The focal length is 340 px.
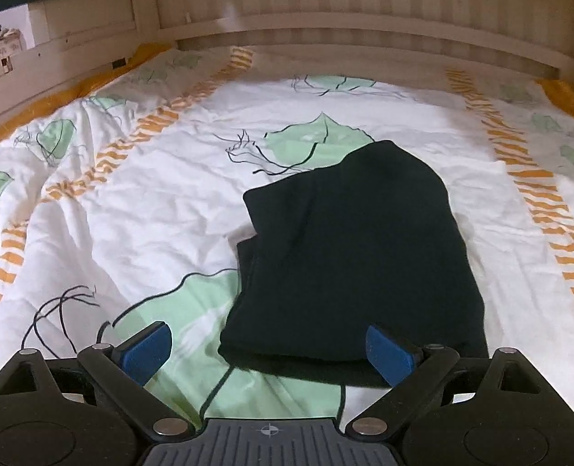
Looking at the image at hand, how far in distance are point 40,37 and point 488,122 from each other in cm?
129.5

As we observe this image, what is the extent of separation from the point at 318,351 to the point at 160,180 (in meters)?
0.404

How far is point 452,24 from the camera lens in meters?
0.962

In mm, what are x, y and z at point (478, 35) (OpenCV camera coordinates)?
(707, -730, 934)

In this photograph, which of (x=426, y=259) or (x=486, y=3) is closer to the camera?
(x=426, y=259)

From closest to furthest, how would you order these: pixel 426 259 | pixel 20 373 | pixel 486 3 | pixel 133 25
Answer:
pixel 20 373 → pixel 426 259 → pixel 486 3 → pixel 133 25

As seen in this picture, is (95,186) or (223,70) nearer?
(95,186)

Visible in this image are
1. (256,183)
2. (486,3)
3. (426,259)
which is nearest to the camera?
(426,259)

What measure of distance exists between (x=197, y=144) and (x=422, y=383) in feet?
1.996

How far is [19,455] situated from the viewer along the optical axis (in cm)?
3.7

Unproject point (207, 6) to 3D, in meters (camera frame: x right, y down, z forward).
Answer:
(-0.316, -0.959, 1.159)

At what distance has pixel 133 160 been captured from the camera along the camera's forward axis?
22.71 inches

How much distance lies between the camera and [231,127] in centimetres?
68.9

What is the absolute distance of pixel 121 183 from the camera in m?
0.518

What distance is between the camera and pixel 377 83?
0.886 metres

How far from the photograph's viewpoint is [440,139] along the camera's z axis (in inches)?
23.65

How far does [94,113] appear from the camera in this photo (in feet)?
2.332

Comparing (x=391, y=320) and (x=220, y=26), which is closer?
(x=391, y=320)

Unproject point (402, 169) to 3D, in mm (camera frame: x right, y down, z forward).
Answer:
(116, -64, 321)

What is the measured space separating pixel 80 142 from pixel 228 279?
1.873 ft

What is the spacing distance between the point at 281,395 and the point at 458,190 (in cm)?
38.6

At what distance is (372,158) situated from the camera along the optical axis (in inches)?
12.97

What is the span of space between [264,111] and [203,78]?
1.488ft
